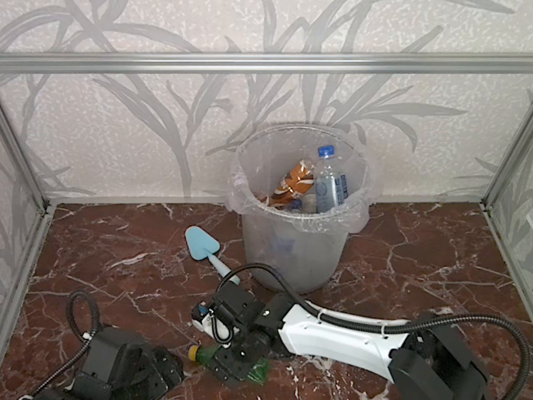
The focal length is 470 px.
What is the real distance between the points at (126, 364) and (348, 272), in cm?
64.1
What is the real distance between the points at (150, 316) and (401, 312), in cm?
54.7
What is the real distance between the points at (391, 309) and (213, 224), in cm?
47.4
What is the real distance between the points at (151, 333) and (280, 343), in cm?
41.7
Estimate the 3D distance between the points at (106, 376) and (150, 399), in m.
0.139
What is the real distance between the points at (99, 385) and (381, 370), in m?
0.342
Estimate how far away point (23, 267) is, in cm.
116.6
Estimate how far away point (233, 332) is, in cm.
84.7
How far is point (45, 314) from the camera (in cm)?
102.6
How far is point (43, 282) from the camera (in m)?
1.086
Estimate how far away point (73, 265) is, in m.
1.111
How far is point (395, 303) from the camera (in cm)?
104.6
